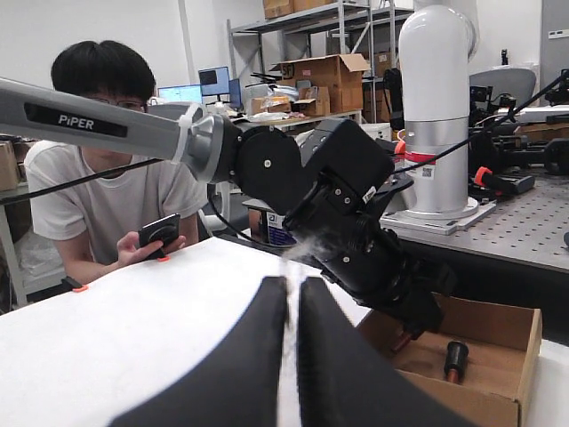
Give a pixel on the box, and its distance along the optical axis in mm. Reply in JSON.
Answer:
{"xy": [498, 356], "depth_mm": 433}

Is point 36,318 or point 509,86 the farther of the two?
point 509,86

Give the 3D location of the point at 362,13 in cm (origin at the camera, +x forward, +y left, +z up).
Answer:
(378.5, -60.3, 158.3)

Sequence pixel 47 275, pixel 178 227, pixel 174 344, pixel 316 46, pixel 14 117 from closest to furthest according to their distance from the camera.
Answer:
1. pixel 14 117
2. pixel 174 344
3. pixel 178 227
4. pixel 47 275
5. pixel 316 46

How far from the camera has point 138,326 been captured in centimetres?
56.0

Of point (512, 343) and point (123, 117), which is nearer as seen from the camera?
point (123, 117)

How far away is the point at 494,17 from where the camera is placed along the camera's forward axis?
4.236m

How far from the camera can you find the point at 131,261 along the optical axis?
0.767 meters

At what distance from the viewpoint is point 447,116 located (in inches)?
24.48

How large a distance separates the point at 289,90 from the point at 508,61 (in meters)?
2.416

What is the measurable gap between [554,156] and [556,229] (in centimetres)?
31.9

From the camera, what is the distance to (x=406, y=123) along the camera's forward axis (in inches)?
26.15

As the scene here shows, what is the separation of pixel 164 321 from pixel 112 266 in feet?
1.060

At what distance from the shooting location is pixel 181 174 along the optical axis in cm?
104.7

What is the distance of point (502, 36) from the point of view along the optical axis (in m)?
4.204

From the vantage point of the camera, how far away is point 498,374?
408mm

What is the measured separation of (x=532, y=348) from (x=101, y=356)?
451 mm

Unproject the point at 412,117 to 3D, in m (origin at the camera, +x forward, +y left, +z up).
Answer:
(0.646, -0.179, 0.116)
